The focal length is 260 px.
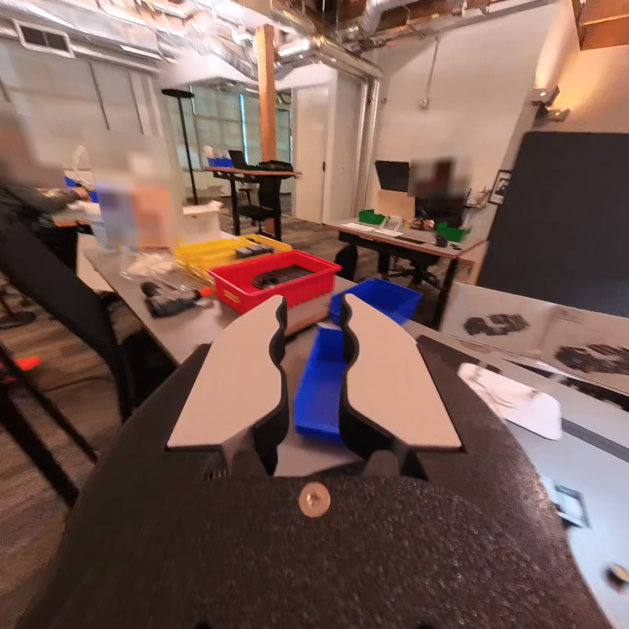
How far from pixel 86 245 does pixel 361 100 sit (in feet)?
16.047

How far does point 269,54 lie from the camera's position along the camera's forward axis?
369.9cm

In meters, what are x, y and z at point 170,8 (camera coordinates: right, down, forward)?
(-2.124, -4.531, 3.901)

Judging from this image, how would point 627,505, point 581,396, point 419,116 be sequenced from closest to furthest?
point 627,505 < point 581,396 < point 419,116

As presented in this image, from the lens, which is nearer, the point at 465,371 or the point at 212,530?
the point at 212,530

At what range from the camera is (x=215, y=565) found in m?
0.042

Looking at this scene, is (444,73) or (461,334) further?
(444,73)

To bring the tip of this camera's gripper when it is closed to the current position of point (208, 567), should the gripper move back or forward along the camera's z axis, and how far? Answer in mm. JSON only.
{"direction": "back", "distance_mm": 103}

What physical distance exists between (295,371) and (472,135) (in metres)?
4.888

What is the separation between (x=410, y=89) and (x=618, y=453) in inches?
216.34

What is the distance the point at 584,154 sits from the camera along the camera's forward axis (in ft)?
1.644

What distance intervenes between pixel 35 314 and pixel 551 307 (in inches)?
127.63

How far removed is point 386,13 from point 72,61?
5742mm

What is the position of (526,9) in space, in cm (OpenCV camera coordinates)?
(254.3, -365.9, 316.4)

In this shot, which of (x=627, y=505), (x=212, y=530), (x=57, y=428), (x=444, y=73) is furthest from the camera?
(x=444, y=73)

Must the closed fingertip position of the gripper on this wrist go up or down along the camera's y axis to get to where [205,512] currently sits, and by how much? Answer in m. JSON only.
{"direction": "down", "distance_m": 0.044}

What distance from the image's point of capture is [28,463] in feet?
3.875

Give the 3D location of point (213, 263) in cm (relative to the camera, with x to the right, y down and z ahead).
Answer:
(-40.2, -20.4, 105.1)

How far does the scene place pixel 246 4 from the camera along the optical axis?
2859 millimetres

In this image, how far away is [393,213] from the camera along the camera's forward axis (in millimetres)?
2294

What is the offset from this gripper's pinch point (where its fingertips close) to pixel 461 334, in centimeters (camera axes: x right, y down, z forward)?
(34.4, 5.5, 47.5)

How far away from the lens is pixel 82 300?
850 mm

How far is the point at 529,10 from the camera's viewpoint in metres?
3.167

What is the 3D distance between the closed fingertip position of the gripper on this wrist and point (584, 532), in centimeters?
65.3

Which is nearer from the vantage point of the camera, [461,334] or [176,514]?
[176,514]

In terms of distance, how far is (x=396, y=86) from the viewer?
173.00 inches

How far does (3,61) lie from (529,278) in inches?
319.25
